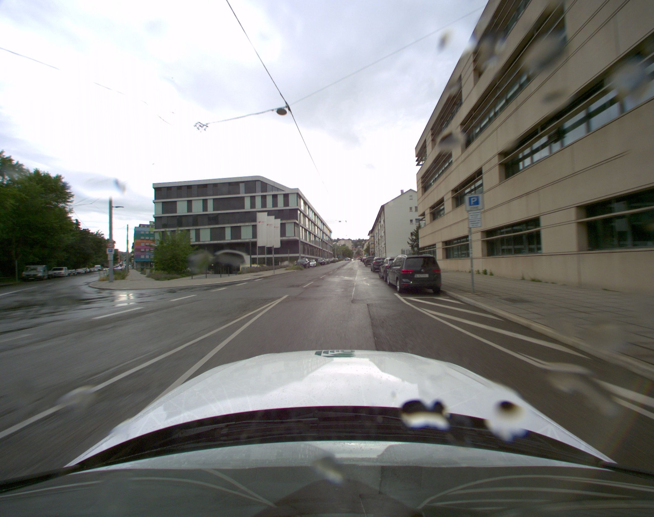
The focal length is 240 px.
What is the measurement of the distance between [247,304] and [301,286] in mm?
5583

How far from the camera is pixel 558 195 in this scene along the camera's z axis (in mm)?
10160

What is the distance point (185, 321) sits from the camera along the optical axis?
6461mm

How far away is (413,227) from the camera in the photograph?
175ft

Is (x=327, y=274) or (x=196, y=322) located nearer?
(x=196, y=322)

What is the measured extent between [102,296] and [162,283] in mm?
10451

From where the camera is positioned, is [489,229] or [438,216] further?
[438,216]

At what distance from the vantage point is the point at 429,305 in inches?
303

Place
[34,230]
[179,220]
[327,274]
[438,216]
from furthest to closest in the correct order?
[179,220] > [34,230] > [438,216] > [327,274]

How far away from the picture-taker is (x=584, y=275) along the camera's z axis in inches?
360

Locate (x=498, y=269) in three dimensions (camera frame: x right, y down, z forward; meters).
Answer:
(10.06, 0.72, 14.73)

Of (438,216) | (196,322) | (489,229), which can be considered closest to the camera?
(196,322)

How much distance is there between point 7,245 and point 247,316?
2498 inches

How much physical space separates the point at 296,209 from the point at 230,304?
49632 millimetres

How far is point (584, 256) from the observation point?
911 centimetres

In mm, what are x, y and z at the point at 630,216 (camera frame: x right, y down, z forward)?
(9980, -1335, 8159)

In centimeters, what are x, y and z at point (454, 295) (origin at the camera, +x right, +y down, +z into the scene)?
(454, 142, 908)

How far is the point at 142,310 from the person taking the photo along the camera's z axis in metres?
8.24

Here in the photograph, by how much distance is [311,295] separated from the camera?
1028 centimetres

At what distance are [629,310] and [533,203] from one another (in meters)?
7.63

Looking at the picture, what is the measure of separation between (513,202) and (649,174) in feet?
20.3

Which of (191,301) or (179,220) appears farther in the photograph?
(179,220)

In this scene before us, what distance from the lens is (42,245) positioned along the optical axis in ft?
145
